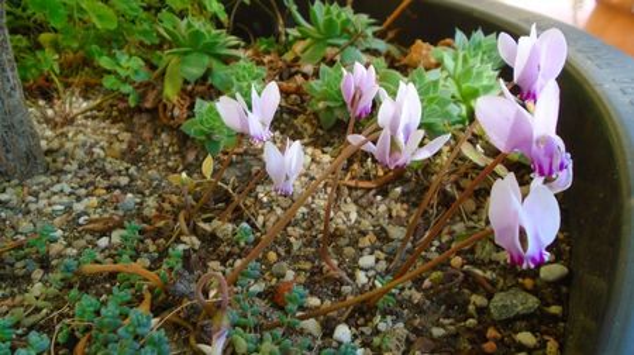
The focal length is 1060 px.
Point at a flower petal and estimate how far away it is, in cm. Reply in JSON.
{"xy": [506, 216], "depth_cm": 24.3}
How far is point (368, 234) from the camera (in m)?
0.348
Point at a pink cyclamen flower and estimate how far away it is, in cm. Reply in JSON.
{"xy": [529, 133], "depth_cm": 24.9}
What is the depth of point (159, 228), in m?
0.345
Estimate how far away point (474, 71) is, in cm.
36.6
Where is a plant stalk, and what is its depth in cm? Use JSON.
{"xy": [293, 210], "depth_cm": 28.4}
